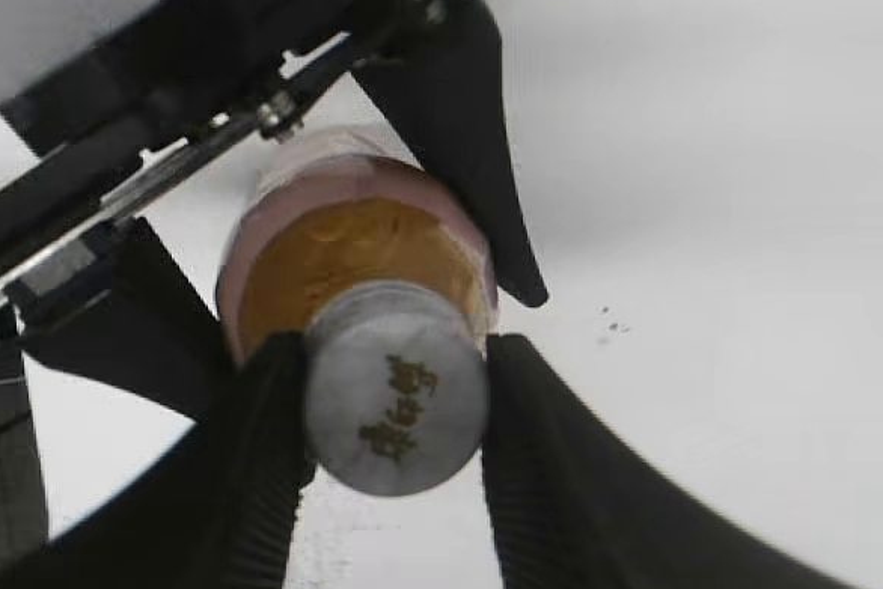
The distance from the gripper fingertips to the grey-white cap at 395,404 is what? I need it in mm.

14

